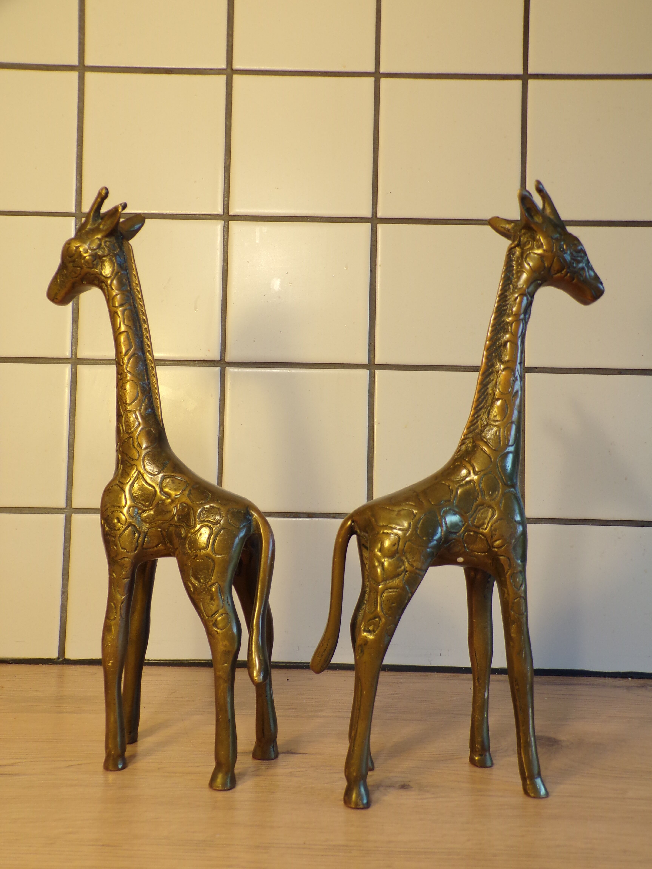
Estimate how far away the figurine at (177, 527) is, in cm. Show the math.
Endpoints: (143, 215), (215, 790)
Physical size ≈ 28.2 cm
Size in the image = √((215 − 143)² + (790 − 215)²) = 579 px
Focal length ≈ 700 px
Depth = focal length × physical size / size in the image = 700 × 28.2 / 579 = 34.1 cm
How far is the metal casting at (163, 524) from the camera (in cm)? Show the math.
Endpoints: (143, 215), (213, 787)
Physical size ≈ 28.0 cm
Size in the image = √((213 − 143)² + (787 − 215)²) = 576 px
Depth = focal length × physical size / size in the image = 700 × 28.0 / 576 = 34.0 cm
